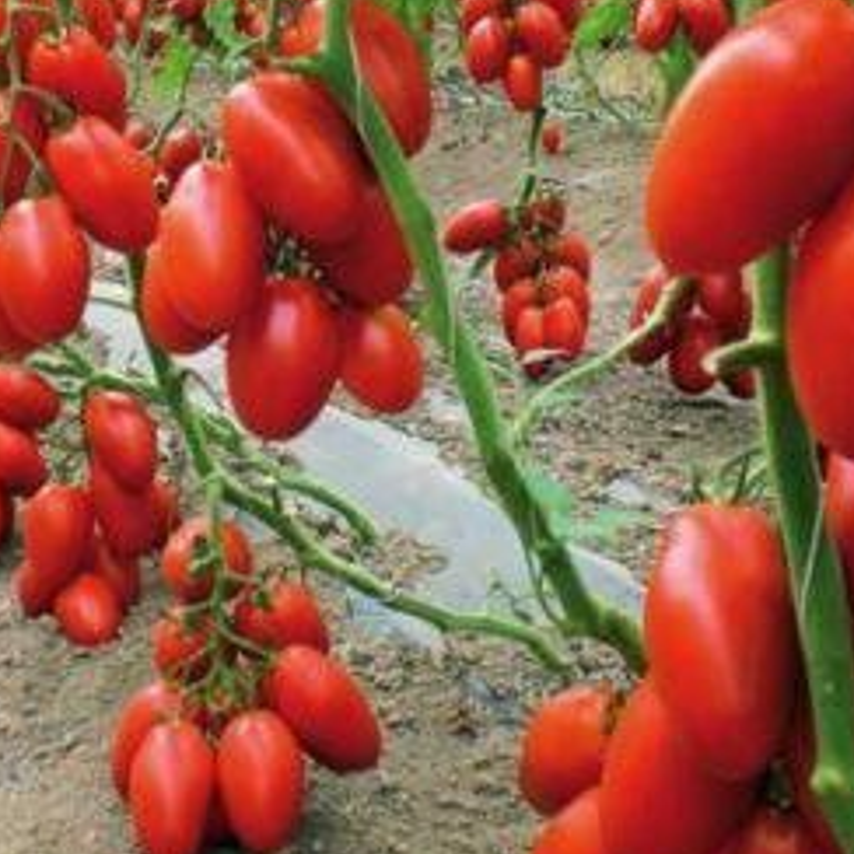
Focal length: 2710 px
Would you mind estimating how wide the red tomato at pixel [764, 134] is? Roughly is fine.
I'd put it at 5 cm.
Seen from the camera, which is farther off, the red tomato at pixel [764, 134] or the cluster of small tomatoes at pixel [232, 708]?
The cluster of small tomatoes is farther.
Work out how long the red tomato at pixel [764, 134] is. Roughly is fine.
around 9 cm
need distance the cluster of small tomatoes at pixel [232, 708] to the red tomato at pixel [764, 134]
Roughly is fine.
84 cm or so.
